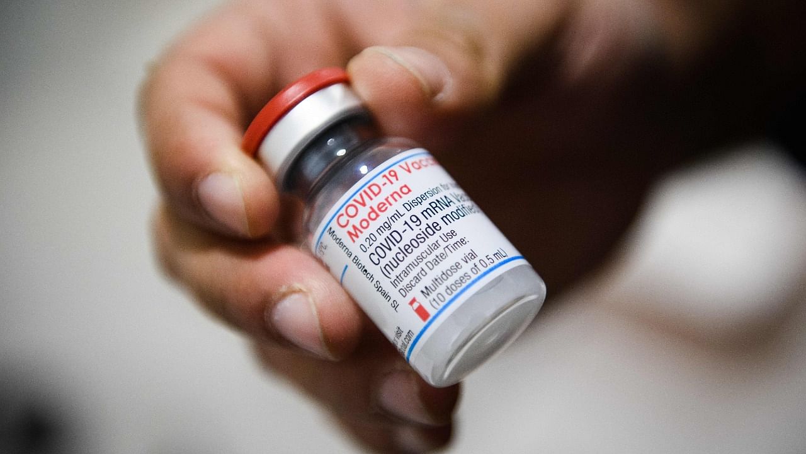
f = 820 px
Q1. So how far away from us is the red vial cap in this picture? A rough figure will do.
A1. From the viewpoint of this photo, the red vial cap is 12cm away.

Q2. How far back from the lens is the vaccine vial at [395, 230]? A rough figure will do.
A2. The vaccine vial at [395, 230] sits 12cm from the camera.

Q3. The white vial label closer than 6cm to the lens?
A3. no

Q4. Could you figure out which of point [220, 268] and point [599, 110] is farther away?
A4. Measured from the camera, the farther of point [220, 268] and point [599, 110] is point [599, 110].

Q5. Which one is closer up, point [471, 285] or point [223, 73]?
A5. Of point [471, 285] and point [223, 73], the camera is closer to point [471, 285].

